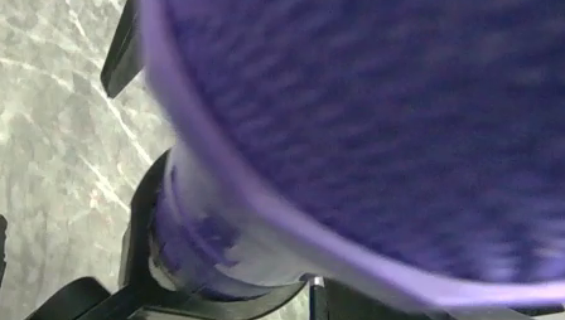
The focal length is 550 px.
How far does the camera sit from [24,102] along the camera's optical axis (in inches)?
13.34

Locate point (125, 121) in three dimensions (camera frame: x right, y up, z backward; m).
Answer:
(-0.116, 0.028, -0.389)

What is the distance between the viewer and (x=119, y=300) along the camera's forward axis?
0.097 m

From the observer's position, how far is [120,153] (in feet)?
1.206

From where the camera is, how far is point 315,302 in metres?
0.409

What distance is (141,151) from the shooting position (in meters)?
0.382

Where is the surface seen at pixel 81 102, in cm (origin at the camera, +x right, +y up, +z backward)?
(-14.3, 4.1, -37.0)

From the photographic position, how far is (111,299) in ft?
0.317

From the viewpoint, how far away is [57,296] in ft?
0.309

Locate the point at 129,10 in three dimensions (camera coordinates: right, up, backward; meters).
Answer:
(-0.052, 0.051, -0.179)

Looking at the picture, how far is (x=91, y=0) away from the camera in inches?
17.31

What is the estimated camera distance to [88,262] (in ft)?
1.005
